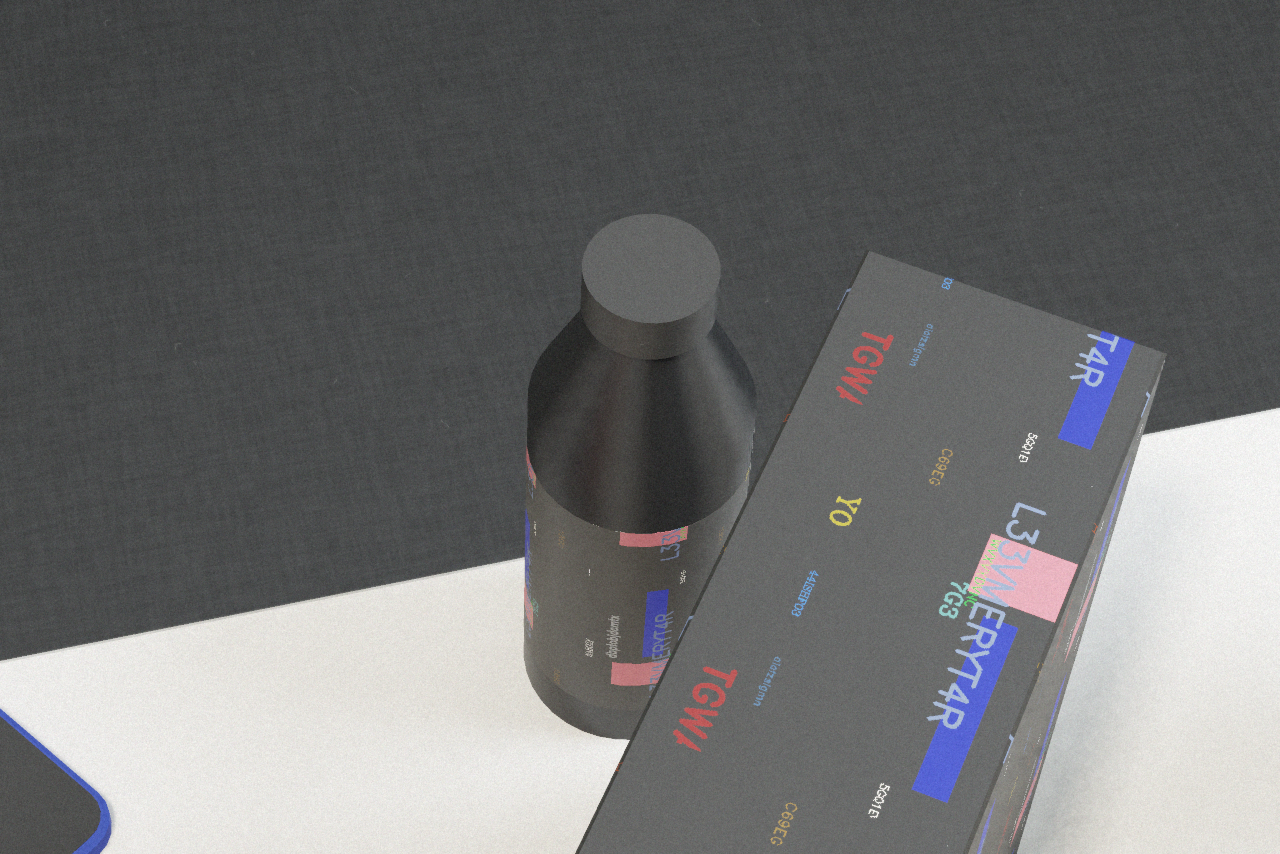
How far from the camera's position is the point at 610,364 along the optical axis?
0.67m

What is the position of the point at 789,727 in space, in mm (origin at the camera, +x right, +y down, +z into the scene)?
(26, 53, 539)

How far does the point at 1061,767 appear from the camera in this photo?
2.563 feet

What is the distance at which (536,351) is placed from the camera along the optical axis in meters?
1.66

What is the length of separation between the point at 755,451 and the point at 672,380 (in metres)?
0.95

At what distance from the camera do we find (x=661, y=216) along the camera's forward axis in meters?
0.67

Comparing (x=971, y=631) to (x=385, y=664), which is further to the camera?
(x=385, y=664)

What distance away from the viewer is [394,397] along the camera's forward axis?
5.370ft

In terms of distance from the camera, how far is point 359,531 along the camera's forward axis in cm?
158.7

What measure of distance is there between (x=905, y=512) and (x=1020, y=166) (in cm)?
120.3

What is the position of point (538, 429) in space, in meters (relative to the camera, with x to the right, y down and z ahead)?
(-0.023, 0.001, 0.697)

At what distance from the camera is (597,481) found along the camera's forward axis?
0.69 m

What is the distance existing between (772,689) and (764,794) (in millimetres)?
21

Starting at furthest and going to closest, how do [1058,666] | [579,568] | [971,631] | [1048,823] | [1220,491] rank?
[1220,491]
[1048,823]
[579,568]
[1058,666]
[971,631]

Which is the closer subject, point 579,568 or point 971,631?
point 971,631

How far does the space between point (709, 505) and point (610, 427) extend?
0.116 feet

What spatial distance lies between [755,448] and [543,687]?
0.85 meters

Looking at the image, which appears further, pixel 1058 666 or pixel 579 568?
pixel 579 568

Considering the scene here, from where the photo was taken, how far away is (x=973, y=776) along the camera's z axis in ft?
1.76

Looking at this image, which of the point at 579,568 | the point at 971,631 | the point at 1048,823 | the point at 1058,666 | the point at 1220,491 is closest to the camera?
the point at 971,631

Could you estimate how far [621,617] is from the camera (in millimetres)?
733

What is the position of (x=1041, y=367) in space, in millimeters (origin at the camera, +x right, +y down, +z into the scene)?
(76, -11, 587)

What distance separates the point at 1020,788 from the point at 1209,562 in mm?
193
